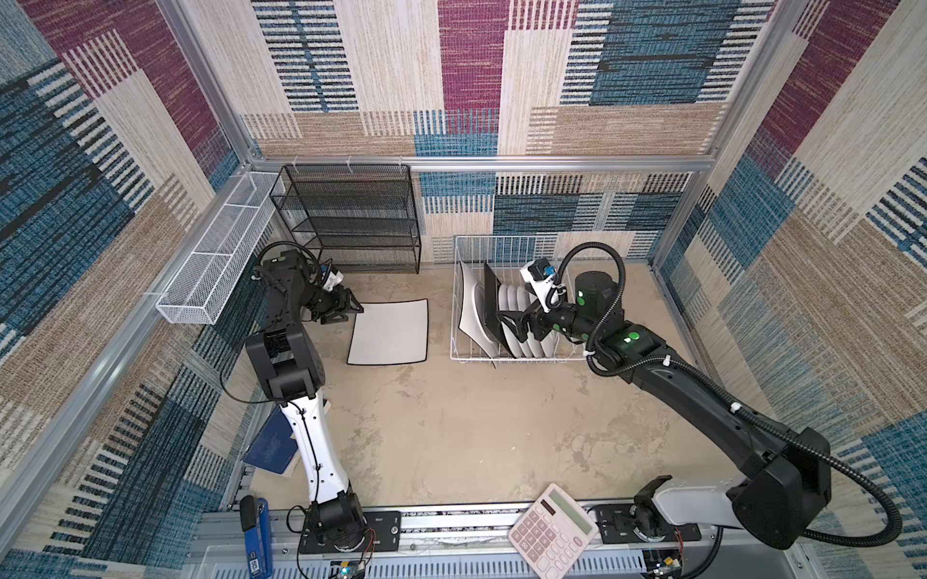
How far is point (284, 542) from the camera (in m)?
0.740
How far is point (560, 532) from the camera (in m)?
0.726
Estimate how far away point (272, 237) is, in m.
1.073
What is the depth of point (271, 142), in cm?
92.2
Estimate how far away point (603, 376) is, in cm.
55.5
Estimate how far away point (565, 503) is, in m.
0.753
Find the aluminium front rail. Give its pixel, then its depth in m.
(458, 542), 0.739 m
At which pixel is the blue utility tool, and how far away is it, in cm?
(254, 512), 74.4 cm
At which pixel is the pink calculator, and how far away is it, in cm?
(554, 534), 72.4 cm
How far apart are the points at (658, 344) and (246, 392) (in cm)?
94.1
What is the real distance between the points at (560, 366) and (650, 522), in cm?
40.2
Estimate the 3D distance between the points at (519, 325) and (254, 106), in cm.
79.4
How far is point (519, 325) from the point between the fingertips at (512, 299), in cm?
10.4
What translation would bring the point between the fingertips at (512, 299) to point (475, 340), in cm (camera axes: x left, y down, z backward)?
7.4, 9.5, -9.6
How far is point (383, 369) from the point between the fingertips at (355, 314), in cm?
16.7
